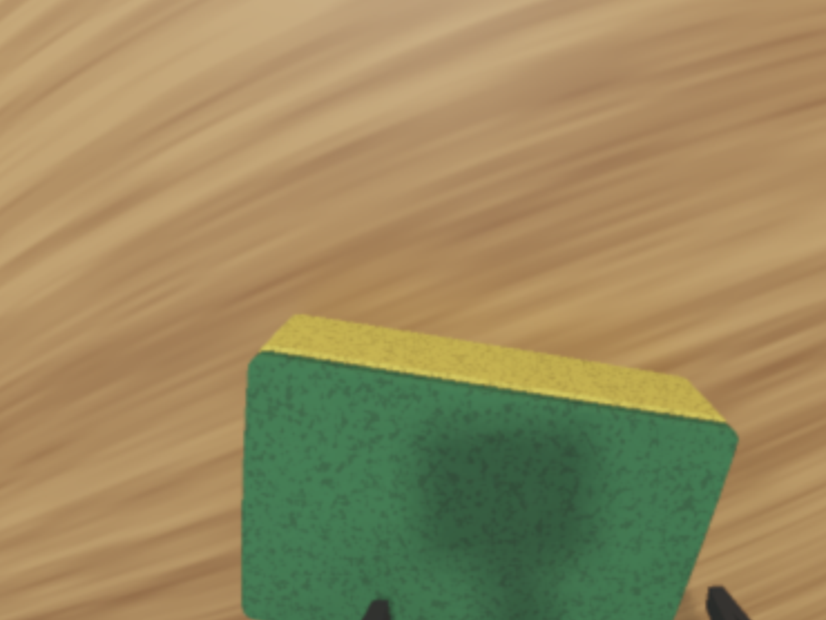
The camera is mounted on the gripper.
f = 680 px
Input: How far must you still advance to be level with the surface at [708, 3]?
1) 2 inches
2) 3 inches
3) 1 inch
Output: 1) 2 inches
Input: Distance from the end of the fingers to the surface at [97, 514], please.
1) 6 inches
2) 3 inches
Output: 1) 6 inches
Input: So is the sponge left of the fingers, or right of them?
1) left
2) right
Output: 1) left
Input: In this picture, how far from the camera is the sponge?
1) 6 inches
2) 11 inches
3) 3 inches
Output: 1) 6 inches
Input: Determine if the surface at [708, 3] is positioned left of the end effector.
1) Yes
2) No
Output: 2) No
